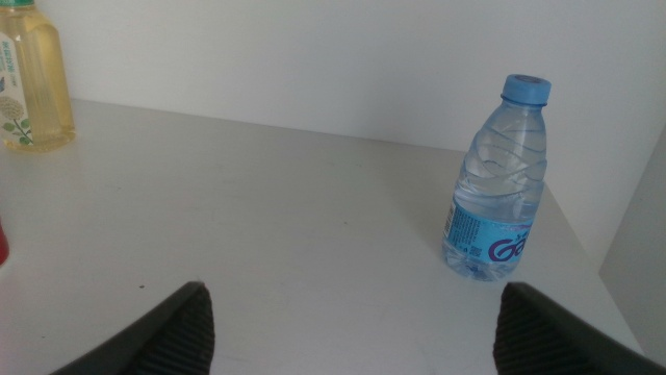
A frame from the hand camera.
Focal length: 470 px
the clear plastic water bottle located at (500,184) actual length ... 16.2 cm
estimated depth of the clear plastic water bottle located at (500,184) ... 34.7 cm
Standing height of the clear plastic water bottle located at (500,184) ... 16.3 cm
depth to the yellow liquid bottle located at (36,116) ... 51.1 cm
